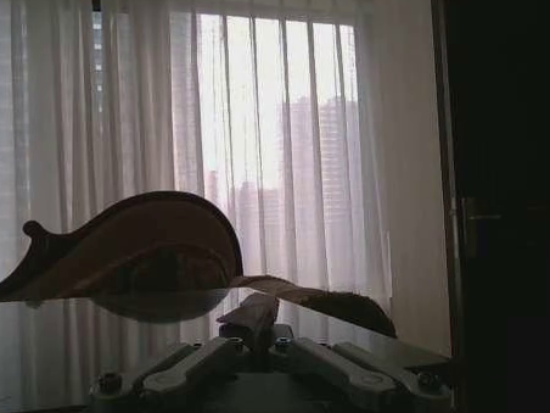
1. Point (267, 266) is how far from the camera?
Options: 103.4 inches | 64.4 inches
103.4 inches
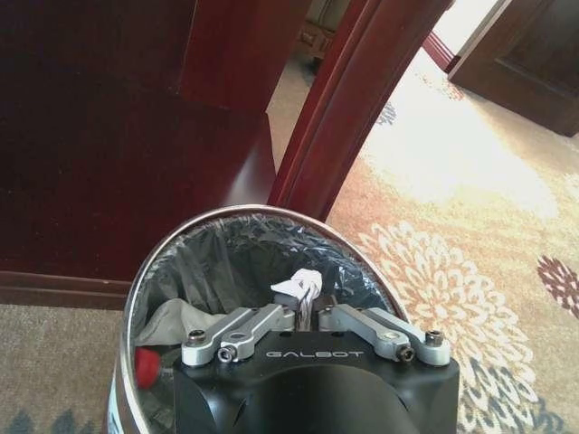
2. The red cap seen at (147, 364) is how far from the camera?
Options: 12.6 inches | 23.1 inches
12.6 inches
